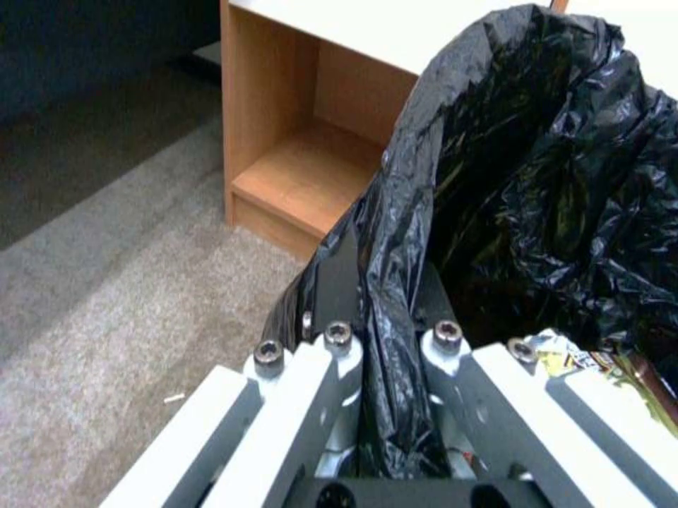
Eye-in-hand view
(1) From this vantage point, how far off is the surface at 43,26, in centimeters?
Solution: 34.8 cm
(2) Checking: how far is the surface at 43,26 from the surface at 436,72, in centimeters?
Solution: 41.9 cm
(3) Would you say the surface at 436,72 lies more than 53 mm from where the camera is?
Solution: yes
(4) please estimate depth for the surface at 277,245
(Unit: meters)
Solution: 0.586 m
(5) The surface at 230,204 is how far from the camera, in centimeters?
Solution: 58.4 cm
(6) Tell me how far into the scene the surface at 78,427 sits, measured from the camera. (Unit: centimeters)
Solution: 36.5 cm
